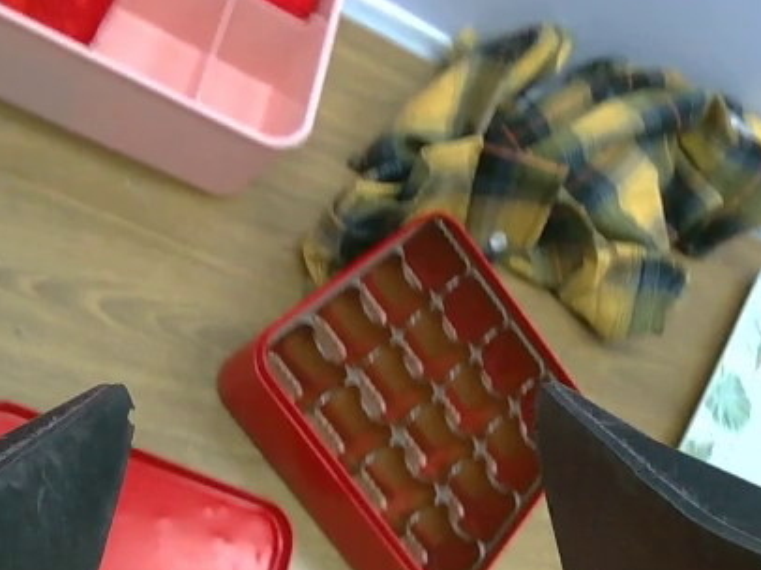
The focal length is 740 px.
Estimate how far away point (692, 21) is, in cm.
62.9
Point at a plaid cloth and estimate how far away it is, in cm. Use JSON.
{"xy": [587, 171], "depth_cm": 58.2}
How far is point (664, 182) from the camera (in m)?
0.645
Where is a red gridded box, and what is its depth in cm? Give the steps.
Pixel: (387, 396)
Edge pixels: (323, 289), (508, 536)
Apparent size = sqrt((508 - 323)^2 + (536 - 289)^2) = 309 px
Actual size: about 18.3 cm
Distance = focal length * actual size / apparent size = 740 * 18.3 / 309 = 43.8 cm
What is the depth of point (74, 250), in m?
0.417
